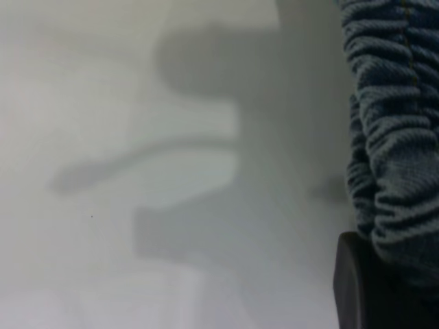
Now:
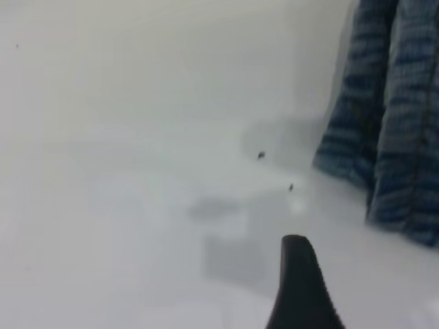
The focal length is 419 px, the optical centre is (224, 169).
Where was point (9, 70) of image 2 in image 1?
out of view
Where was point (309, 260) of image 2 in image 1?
on the gripper
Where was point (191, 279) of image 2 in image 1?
out of view
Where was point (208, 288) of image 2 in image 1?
out of view
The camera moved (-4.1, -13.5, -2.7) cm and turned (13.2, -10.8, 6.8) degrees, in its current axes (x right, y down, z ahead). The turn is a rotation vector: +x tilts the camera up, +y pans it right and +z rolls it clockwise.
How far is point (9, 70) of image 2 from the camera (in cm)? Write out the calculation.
In image 1: out of view, so can't triangulate
Depth ≈ 26.4 cm
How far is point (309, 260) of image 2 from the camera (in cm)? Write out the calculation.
In image 1: it moves with the camera, so can't triangulate
Depth ≈ 10.8 cm
